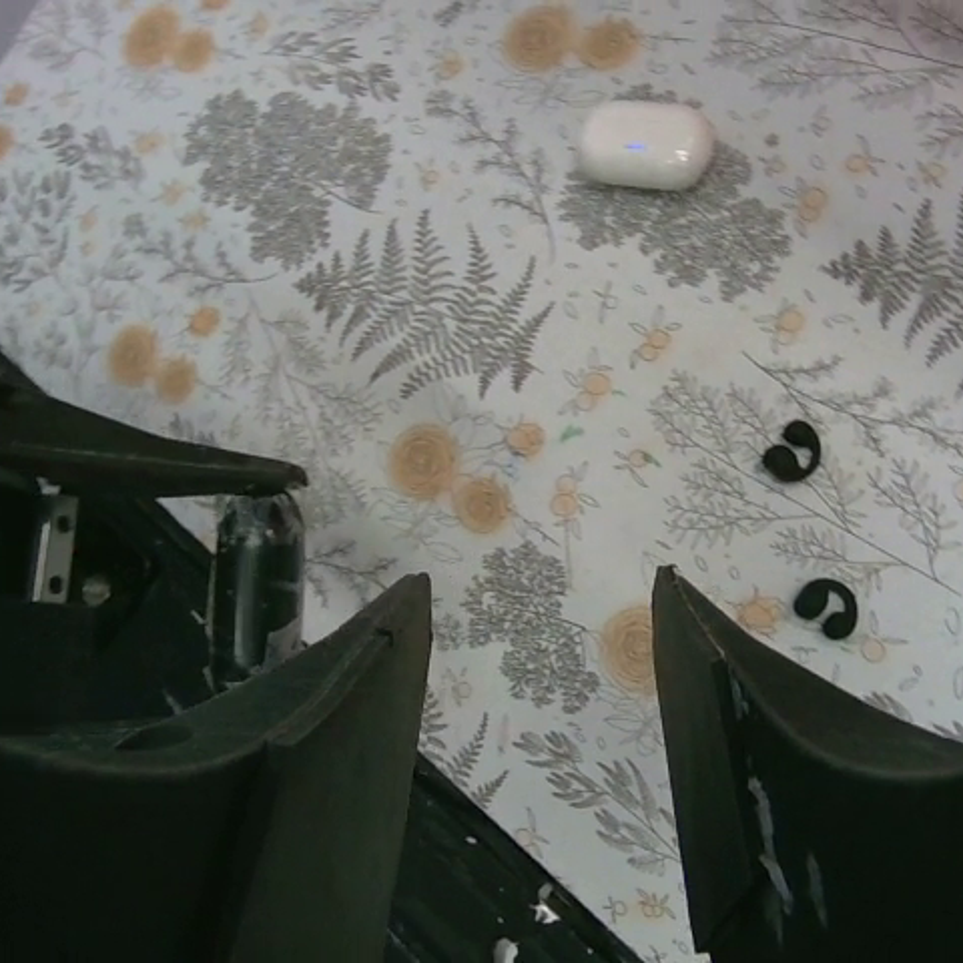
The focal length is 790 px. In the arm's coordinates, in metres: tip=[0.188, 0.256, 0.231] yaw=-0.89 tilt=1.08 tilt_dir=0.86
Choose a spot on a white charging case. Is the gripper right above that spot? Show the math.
White charging case: at (638, 141)
Spot straight below the gripper: (701, 616)
Offset right in the image: about -0.018 m
Offset up in the image: about 0.221 m
Image right, in the arm's axes = (cos(yaw), sin(yaw)) = (cos(-0.89), sin(-0.89)) = (0.629, -0.777)
Image up, in the arm's axes = (-sin(yaw), cos(yaw)) = (0.777, 0.629)
Move = offset right * image right + offset up * image up = -0.018 * (0.629, -0.777) + 0.221 * (0.777, 0.629) = (0.160, 0.153) m
New position = tip + move = (0.188, 0.256) + (0.160, 0.153) = (0.348, 0.409) m
Distance to move = sqrt(0.160^2 + 0.153^2) = 0.221 m
Lined up (within 0.02 m)? 0.221 >= 0.02, so no
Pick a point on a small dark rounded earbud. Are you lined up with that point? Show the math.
Small dark rounded earbud: at (813, 600)
Spot straight below the gripper: (701, 616)
Offset right in the image: about 0.048 m
Offset up in the image: about 0.006 m
Image right, in the arm's axes = (cos(yaw), sin(yaw)) = (cos(-0.89), sin(-0.89)) = (0.629, -0.777)
Image up, in the arm's axes = (-sin(yaw), cos(yaw)) = (0.777, 0.629)
Move = offset right * image right + offset up * image up = 0.048 * (0.629, -0.777) + 0.006 * (0.777, 0.629) = (0.035, -0.034) m
New position = tip + move = (0.188, 0.256) + (0.035, -0.034) = (0.223, 0.222) m
Distance to move = sqrt(0.035^2 + (-0.034)^2) = 0.049 m
Lined up (within 0.02 m)? 0.049 >= 0.02, so no
